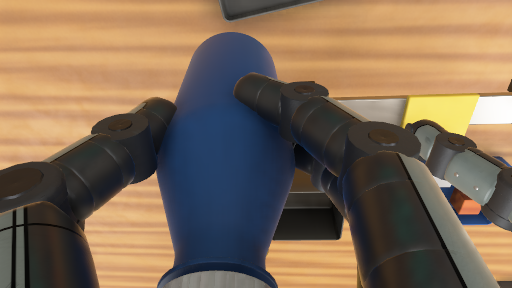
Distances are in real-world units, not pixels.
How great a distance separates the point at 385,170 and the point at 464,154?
10.8 centimetres

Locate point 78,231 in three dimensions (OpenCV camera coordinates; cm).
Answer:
(-4.1, 2.0, 7.2)

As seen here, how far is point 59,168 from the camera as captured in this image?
0.083 meters

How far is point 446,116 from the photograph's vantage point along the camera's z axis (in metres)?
0.373

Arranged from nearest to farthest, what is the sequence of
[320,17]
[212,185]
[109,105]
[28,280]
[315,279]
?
[28,280] → [212,185] → [320,17] → [109,105] → [315,279]

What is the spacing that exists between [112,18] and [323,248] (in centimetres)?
65.9

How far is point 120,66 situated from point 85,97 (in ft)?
0.317

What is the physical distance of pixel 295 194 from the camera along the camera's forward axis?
66.2 centimetres

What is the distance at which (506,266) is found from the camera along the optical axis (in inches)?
30.69

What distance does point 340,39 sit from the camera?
1.584 feet

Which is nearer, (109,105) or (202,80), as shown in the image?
(202,80)

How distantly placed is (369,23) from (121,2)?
1.226 feet

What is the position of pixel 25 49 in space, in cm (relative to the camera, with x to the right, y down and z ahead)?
(-37.7, -15.5, 50.7)

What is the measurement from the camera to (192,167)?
3.79 inches

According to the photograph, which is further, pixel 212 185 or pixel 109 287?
pixel 109 287

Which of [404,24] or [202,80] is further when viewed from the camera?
[404,24]

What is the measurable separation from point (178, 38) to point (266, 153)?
44.0 cm

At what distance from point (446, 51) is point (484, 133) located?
0.628ft

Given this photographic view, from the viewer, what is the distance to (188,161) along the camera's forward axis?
0.322 feet

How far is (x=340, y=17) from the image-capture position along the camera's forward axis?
0.465 meters

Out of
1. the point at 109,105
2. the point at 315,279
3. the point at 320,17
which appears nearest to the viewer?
the point at 320,17

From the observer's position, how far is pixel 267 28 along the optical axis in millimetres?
477

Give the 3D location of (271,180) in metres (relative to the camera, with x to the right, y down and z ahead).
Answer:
(0.005, 0.012, 0.100)
